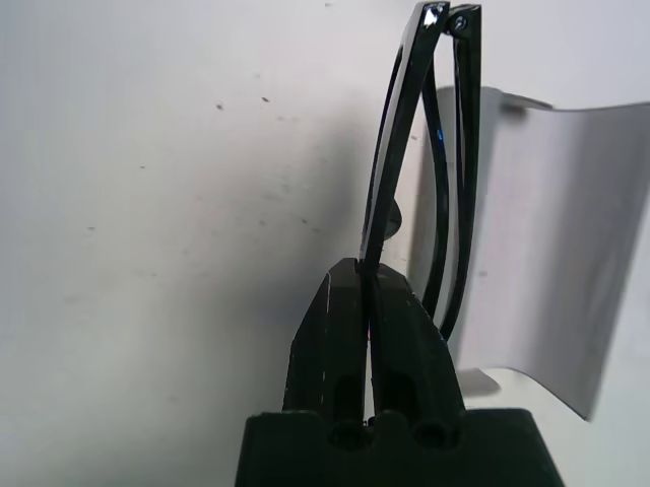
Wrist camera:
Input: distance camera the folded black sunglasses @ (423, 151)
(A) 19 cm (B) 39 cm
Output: (A)
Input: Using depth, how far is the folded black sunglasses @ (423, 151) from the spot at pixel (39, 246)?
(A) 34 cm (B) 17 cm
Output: (B)
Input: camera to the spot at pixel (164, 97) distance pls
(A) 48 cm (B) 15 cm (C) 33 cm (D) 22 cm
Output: (B)
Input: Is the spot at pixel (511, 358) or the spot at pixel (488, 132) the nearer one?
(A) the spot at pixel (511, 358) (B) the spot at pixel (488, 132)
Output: (B)
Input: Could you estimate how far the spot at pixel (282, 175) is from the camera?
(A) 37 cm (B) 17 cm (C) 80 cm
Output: (B)
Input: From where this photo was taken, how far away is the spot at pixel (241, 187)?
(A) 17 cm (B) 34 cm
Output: (A)
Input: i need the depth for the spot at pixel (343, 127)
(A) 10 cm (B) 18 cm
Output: (B)
